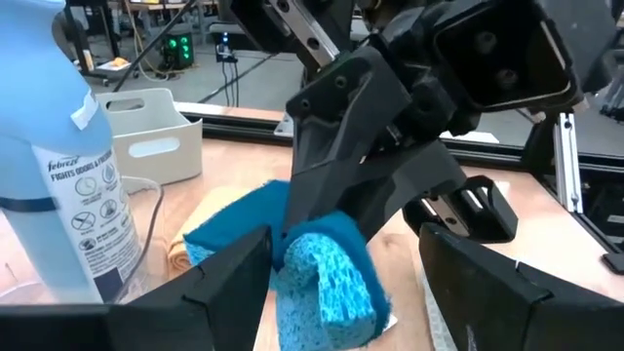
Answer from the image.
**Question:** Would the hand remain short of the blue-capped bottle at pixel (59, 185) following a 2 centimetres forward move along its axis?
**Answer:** yes

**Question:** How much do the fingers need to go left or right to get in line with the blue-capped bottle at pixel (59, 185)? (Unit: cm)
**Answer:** About 14.2 centimetres to the left, I think.

